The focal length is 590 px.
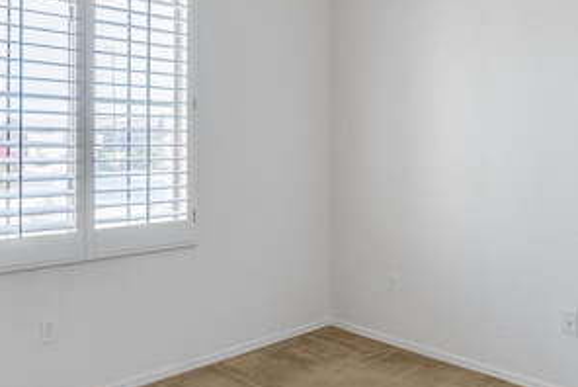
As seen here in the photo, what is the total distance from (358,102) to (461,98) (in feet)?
2.68

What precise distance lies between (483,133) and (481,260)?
73 centimetres

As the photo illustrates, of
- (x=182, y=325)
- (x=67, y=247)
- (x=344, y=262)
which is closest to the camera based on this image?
(x=67, y=247)

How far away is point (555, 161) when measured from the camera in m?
3.04

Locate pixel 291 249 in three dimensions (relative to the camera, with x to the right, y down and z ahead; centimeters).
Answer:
(3, 37, 405)

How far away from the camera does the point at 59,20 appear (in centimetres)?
278

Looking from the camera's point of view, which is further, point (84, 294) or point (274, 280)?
point (274, 280)

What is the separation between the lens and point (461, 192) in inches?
136

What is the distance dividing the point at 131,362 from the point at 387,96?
222 cm

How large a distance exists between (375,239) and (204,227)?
47.1 inches

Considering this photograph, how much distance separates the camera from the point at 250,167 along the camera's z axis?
12.3 ft

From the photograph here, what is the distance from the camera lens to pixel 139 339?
328cm

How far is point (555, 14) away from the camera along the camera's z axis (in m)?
2.97

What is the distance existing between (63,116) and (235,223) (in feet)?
4.16

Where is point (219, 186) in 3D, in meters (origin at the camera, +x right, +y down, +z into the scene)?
(-0.42, -0.05, 3.58)

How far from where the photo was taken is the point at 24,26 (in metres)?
2.66

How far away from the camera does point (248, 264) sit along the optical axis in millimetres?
3791

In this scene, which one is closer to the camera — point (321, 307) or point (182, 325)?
point (182, 325)

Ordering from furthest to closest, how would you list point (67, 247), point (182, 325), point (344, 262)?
point (344, 262) → point (182, 325) → point (67, 247)

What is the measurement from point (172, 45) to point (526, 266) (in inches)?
90.4

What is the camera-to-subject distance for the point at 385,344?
3920 millimetres

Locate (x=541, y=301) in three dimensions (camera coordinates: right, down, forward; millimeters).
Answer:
(1351, 569, 3147)

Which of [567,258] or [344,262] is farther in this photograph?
[344,262]
